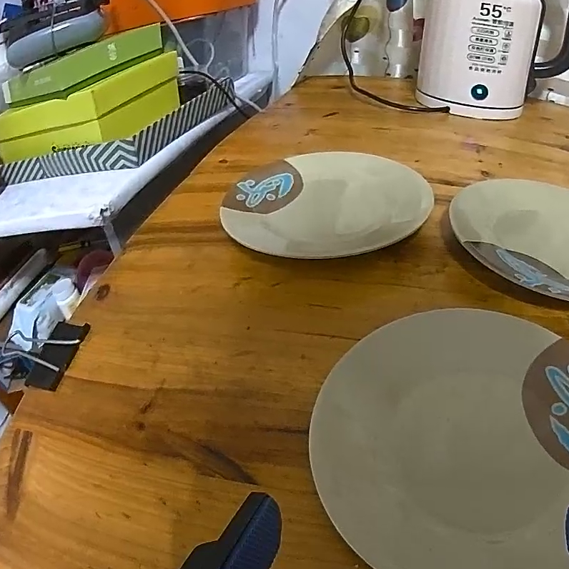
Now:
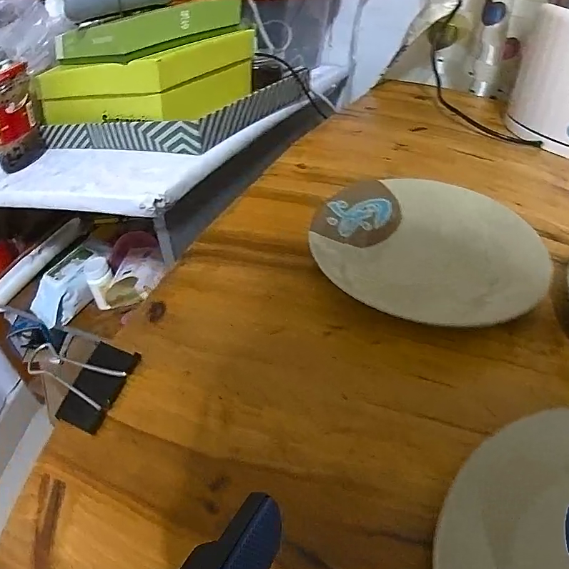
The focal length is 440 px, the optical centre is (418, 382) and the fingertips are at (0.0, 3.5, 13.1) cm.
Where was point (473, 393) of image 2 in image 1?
[359, 311]
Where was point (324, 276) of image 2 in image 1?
[234, 240]
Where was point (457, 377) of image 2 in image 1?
[345, 300]
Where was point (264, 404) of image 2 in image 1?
[185, 344]
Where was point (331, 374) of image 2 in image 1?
[238, 313]
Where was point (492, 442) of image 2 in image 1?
[363, 344]
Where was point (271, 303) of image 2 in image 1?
[194, 269]
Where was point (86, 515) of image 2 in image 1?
[47, 453]
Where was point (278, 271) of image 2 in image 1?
[201, 245]
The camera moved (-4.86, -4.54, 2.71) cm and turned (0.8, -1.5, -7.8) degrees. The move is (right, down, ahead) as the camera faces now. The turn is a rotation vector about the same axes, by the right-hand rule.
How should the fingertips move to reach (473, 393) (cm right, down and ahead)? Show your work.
Same point in image 1: (359, 311)
Lens distortion: small
Corrected for the turn = (359, 311) rotated by (-0.8, 1.5, 7.8) degrees = (380, 311)
Shift in x = 380 - 473 = -93 px
Pixels from centre = 380 - 418 = -38 px
Depth = (focal length × move right - pixels from centre × move ahead) / shift = (440 × (-4.86) - (-38) × 2.71) / (-93) = (-2138.4 - (-102.98)) / (-93) = -2035.42 / (-93) = 21.9 cm
Right of the camera = (x - centre x) × depth / focal length = (473 - 418) × 21.9 / 440 = 2.7 cm
Down from the camera = (y - centre y) × depth / focal length = (393 - 382) × 21.9 / 440 = 0.5 cm
Offset = (right, down, depth) - fingertips = (2.7, 0.5, 21.9) - (0.0, 3.5, 13.1) = (2.7, -3.0, 8.8) cm
Is that point where the fingertips would close? no
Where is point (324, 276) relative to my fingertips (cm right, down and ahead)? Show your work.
Same point in image 1: (234, 240)
Lens distortion: too large to triangulate
Estimated depth ≈ 25.1 cm
Right of the camera ≈ -5.6 cm
Down from the camera ≈ -6.3 cm
Offset = (right, down, depth) - fingertips = (-5.6, -6.3, 25.1) - (0.0, 3.5, 13.1) = (-5.6, -9.8, 12.0) cm
Is that point where the fingertips would close? no
